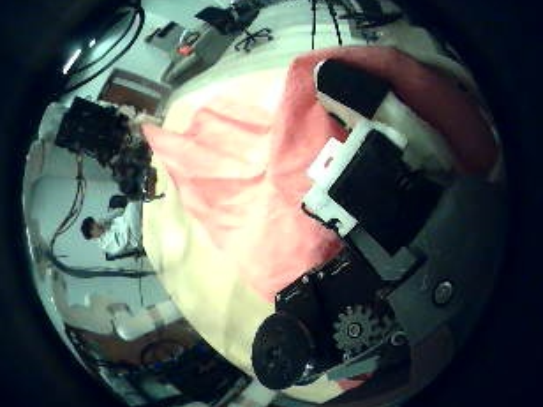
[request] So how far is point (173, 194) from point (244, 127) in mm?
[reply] 283
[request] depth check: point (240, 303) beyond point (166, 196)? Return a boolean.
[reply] False
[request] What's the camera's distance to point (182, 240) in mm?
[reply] 303
